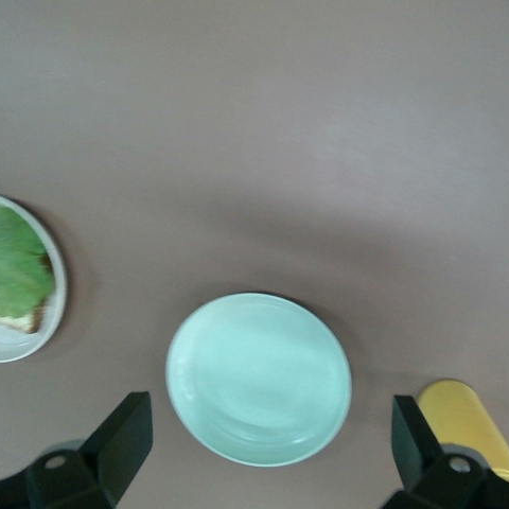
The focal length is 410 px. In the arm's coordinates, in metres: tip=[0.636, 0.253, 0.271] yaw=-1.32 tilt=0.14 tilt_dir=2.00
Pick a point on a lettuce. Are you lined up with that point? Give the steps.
Lettuce: pixel (9, 281)
Going straight down, the gripper lands at: (325, 276)
Gap right in the picture ≈ -0.355 m
Gap up in the picture ≈ -0.006 m
Picture right, in the arm's axes = (cos(yaw), sin(yaw)) = (cos(-1.32), sin(-1.32)) = (0.248, -0.969)
Picture up, in the arm's axes = (-sin(yaw), cos(yaw)) = (0.969, 0.248)
Move = gap right · picture right + gap up · picture up = -0.355 · (0.248, -0.969) + (-0.006) · (0.969, 0.248) = (-0.094, 0.343) m
Goal = tip + move = (0.636, 0.253) + (-0.094, 0.343) = (0.542, 0.596) m
Distance to move = √((-0.094)² + 0.343²) = 0.356 m
Lined up (within 0.02 m)? 0.356 ≥ 0.02, so no
